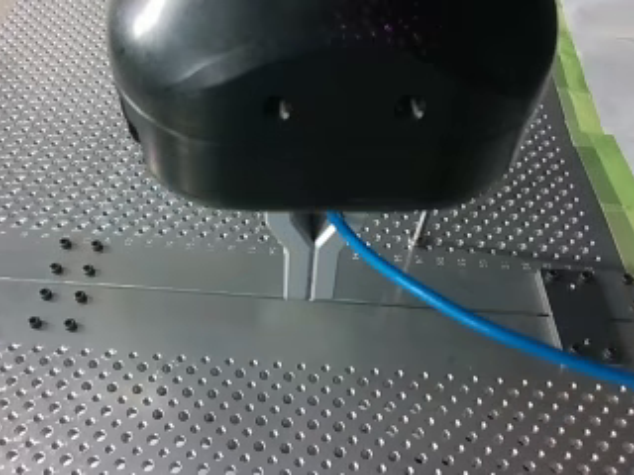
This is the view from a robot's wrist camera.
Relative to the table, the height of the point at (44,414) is 0.0 centimetres.
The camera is 43.6 centimetres above the table.
